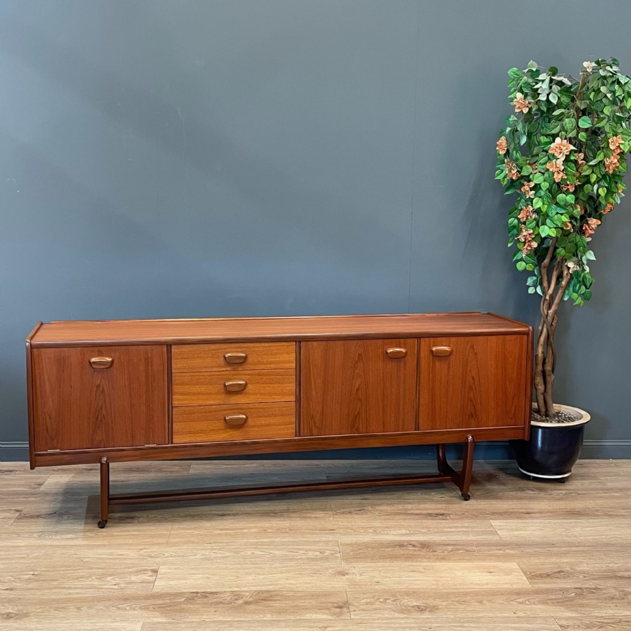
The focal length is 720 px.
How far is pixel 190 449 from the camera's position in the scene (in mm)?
2686

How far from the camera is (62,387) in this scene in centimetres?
255

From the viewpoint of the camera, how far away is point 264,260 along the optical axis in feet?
10.7

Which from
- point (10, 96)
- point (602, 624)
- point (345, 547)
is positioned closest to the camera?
point (602, 624)

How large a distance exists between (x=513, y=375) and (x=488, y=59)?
4.66 feet

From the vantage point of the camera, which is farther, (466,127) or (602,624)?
(466,127)

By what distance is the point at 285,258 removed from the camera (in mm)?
3258

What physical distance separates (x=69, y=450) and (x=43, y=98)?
4.94 ft

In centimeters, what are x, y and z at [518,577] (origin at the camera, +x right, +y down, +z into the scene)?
(66, 85, 233)

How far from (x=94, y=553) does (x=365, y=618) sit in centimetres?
97

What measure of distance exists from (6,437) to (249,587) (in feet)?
5.21

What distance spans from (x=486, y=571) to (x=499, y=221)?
5.34 feet

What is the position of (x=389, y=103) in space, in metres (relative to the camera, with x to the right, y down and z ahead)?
(0.33, -0.94, 3.22)

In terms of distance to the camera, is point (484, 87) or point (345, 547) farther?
point (484, 87)

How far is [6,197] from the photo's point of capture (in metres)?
3.10

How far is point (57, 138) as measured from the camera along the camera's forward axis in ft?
10.1

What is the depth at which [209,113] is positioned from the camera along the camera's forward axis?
10.3ft

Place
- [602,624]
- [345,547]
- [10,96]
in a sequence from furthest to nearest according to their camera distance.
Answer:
[10,96] → [345,547] → [602,624]

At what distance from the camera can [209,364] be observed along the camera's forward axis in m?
2.67

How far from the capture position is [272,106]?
3.16 meters

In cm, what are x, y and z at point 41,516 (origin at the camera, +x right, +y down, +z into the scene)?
(-103, 76, 271)

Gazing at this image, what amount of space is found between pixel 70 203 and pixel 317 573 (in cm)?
188
